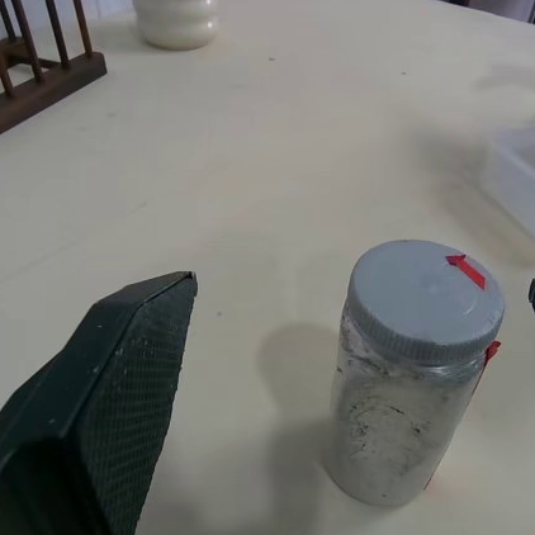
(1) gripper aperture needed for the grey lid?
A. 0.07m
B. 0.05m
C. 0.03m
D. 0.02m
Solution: B.
